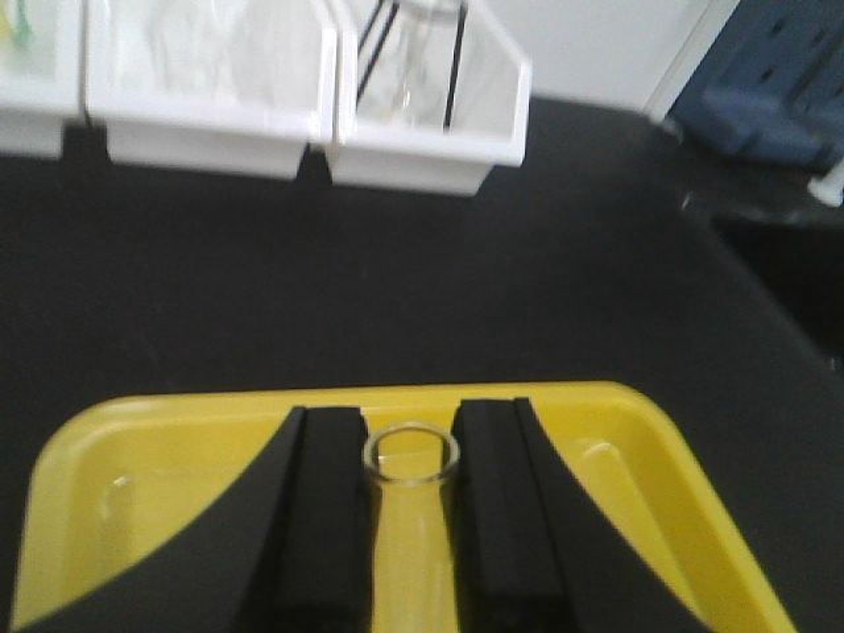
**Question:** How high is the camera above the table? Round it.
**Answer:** 30 cm.

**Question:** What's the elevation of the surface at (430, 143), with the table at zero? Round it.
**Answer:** 6 cm.

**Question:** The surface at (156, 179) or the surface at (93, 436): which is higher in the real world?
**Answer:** The surface at (93, 436).

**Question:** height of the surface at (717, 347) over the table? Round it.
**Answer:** 0 cm.

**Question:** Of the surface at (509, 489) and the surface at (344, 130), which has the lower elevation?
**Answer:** The surface at (344, 130).

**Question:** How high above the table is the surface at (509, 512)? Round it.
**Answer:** 23 cm.

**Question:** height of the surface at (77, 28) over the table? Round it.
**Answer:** 9 cm.

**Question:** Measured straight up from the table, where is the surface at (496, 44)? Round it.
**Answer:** 11 cm.

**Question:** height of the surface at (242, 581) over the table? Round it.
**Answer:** 23 cm.

